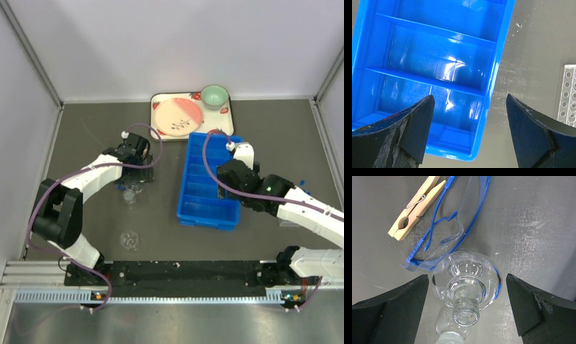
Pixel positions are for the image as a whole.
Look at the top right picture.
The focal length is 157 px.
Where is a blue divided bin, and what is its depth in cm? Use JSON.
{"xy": [438, 60], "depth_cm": 29.1}
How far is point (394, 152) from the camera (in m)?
0.07
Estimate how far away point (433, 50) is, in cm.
29.0
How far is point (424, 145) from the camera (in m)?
0.12
